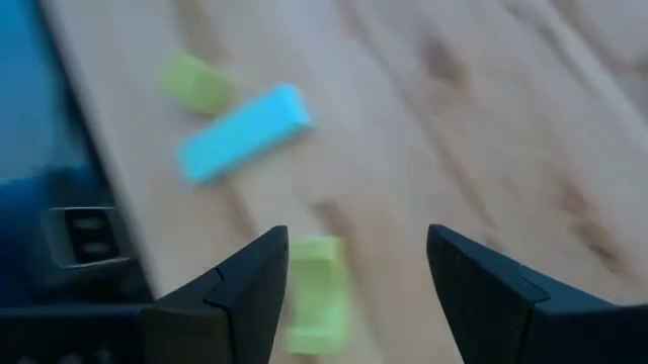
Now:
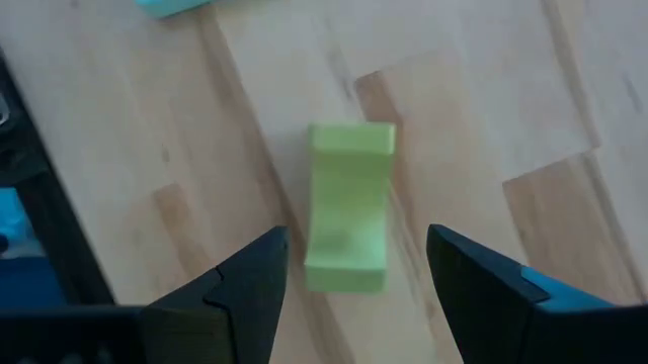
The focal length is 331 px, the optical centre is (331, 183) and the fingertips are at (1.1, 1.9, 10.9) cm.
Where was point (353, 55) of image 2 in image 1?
[318, 187]
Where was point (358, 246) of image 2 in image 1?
[326, 319]
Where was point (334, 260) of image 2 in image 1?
[310, 330]
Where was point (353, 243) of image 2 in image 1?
[323, 318]
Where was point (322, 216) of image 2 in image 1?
[303, 300]
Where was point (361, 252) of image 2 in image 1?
[328, 323]
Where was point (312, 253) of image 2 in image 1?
[296, 327]
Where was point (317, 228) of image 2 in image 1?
[299, 310]
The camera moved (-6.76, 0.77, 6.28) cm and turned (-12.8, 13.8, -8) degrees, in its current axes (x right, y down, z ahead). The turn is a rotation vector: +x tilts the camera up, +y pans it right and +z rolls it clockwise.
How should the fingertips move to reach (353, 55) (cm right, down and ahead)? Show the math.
Same point in image 1: (318, 187)
Lens distortion: small
With the camera's turn undone = (318, 187) rotated by (12.8, -13.8, 8) degrees = (239, 103)
Disparity in x = 239 − 353 = -114 px
Pixels from centre = 239 − 331 = -92 px
Depth = (focal length × move right − pixels from centre × move ahead) / disparity = (331 × (-6.76) − (-92) × 6.28) / (-114) = (-2237.56 − (-577.76)) / (-114) = -1659.8 / (-114) = 14.6 cm
Right of the camera = (x − centre x) × depth / focal length = (353 − 331) × 14.6 / 331 = 1.0 cm
Down from the camera = (y − centre y) × depth / focal length = (55 − 183) × 14.6 / 331 = -5.6 cm
From the fingertips = (right, down, depth) − fingertips = (1.0, -5.6, 14.6) − (1.1, 1.9, 10.9) = (-0.1, -7.5, 3.7) cm
Between the fingers? no
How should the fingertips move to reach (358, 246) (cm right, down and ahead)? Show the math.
Same point in image 1: (326, 319)
Lens distortion: small
With the camera's turn undone = (326, 319) rotated by (12.8, -13.8, 8) degrees = (234, 235)
Disparity in x = 234 − 358 = -124 px
Pixels from centre = 234 − 331 = -97 px
Depth = (focal length × move right − pixels from centre × move ahead) / disparity = (331 × (-6.76) − (-97) × 6.28) / (-124) = (-2237.56 − (-609.16)) / (-124) = -1628.4 / (-124) = 13.1 cm
Right of the camera = (x − centre x) × depth / focal length = (358 − 331) × 13.1 / 331 = 1.1 cm
Down from the camera = (y − centre y) × depth / focal length = (246 − 183) × 13.1 / 331 = 2.5 cm
From the fingertips = (right, down, depth) − fingertips = (1.1, 2.5, 13.1) − (1.1, 1.9, 10.9) = (0.0, 0.6, 2.2) cm
Between the fingers? no
